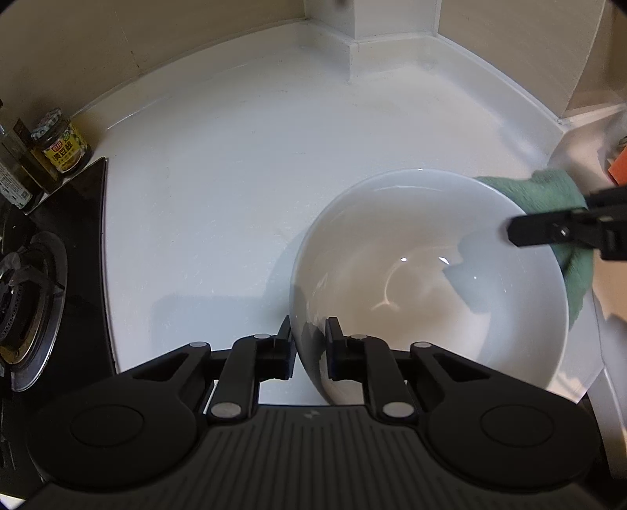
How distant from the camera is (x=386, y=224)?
168 mm

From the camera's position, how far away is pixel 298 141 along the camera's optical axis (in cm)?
28.9

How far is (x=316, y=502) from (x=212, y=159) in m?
0.310

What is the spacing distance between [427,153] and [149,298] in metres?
0.299

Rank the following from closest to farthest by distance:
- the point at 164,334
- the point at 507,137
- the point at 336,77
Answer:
the point at 164,334
the point at 507,137
the point at 336,77

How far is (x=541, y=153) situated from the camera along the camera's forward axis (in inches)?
10.11

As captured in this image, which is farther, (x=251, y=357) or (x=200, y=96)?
(x=200, y=96)

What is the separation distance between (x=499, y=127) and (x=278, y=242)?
1.011 ft

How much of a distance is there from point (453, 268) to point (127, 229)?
0.297m

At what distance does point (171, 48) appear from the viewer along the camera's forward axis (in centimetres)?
31.0

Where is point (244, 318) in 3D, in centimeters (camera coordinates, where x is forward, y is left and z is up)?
(21.3, 5.4, -4.3)

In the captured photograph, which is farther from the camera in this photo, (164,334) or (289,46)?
(289,46)

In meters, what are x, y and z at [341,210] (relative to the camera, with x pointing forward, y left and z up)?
(0.156, -0.013, 0.027)

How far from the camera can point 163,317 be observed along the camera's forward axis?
216 millimetres

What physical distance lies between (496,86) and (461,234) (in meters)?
0.268

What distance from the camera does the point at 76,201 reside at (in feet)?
0.922

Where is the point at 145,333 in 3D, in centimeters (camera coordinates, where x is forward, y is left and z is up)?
(21.1, 14.2, -6.0)

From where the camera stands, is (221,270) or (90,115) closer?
(221,270)

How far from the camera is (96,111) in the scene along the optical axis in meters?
0.315

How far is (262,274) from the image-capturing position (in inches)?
8.94

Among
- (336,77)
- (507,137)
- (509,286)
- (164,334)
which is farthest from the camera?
(336,77)

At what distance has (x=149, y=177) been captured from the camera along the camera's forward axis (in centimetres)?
28.7

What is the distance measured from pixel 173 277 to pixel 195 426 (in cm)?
20.4
